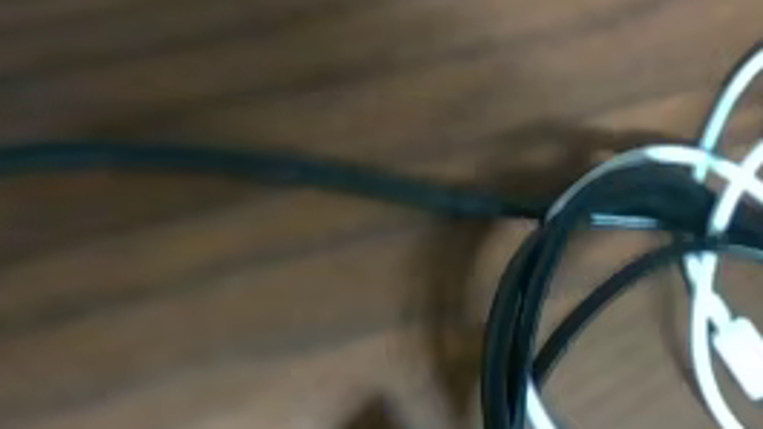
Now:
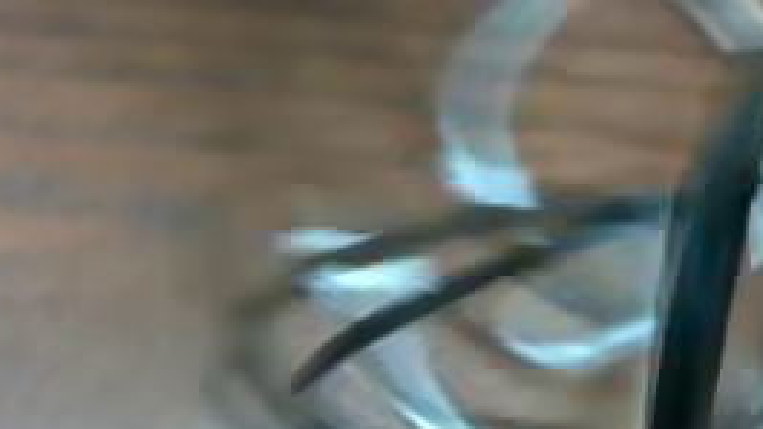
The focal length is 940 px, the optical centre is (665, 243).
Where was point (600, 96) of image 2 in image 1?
[225, 290]
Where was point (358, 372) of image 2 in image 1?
out of view
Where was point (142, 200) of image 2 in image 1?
out of view
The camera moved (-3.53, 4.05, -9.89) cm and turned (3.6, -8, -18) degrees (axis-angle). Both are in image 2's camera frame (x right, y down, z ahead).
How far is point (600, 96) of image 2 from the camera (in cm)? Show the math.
Same point in image 1: (225, 290)
Lens distortion: small
Corrected for the turn = (225, 290) rotated by (-3.6, 8, 18) degrees = (372, 233)
Shift in x = 372 - 600 = -228 px
Pixels from centre = 372 - 665 = -293 px
Depth = (focal length * move right - pixels from centre * move ahead) / shift = (940 * (-3.53) - (-293) * (-9.89)) / (-228) = (-3318.2 - 2897.77) / (-228) = -6215.97 / (-228) = 27.3 cm
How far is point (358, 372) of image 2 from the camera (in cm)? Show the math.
Same point in image 1: out of view, so can't triangulate
Depth by eye: about 24.1 cm
